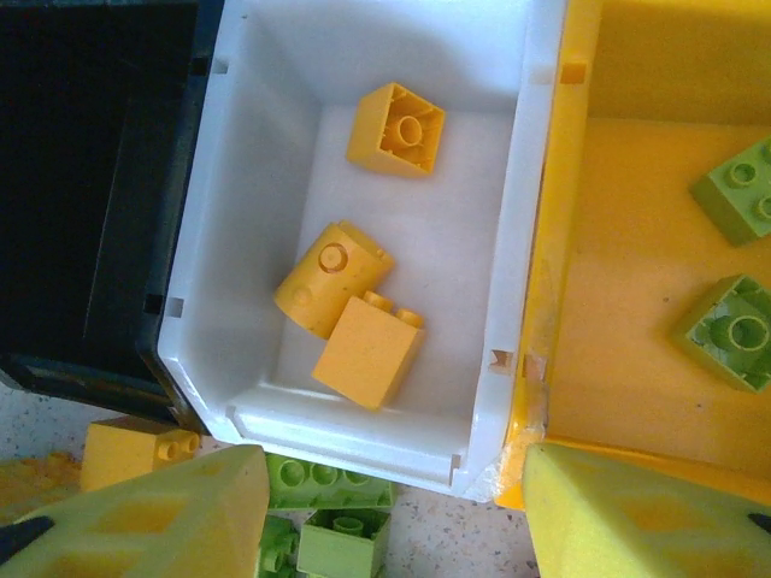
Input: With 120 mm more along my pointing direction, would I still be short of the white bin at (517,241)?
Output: No.
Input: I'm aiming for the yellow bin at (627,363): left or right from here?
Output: Right.
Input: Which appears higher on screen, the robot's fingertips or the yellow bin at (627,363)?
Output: The yellow bin at (627,363).
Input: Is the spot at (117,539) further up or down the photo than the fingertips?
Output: Down.
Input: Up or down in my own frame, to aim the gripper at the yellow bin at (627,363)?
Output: Down.
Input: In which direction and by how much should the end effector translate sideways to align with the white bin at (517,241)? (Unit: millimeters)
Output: 37 mm right.
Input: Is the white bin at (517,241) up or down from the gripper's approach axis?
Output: Up.
